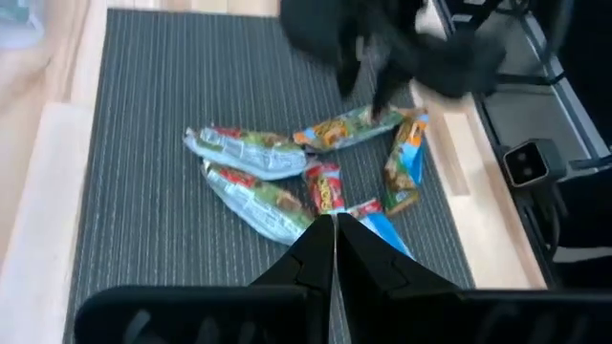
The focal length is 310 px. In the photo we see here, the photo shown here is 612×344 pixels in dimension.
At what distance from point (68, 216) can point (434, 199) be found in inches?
13.86

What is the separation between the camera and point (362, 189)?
1.070 ft

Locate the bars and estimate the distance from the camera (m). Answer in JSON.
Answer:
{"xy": [262, 205], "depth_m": 0.280}

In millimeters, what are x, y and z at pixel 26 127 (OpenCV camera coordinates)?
(-261, -44, 283)

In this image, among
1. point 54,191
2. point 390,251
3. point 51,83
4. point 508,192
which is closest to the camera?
point 390,251

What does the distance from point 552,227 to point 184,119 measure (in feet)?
1.362

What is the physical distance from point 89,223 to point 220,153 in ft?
0.408

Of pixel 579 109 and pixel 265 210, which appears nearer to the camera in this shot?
pixel 265 210

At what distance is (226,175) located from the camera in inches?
10.83

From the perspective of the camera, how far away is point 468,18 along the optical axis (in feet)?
2.185

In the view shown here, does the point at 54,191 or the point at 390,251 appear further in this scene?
the point at 54,191

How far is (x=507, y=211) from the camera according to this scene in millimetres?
354

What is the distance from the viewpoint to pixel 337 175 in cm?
29.5

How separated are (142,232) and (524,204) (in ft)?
1.329

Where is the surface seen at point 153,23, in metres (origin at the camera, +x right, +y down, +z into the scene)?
(-0.181, -0.177, 0.359)

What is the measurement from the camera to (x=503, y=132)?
0.399 metres

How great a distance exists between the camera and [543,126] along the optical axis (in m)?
1.702

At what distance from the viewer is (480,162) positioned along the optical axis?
0.374 meters
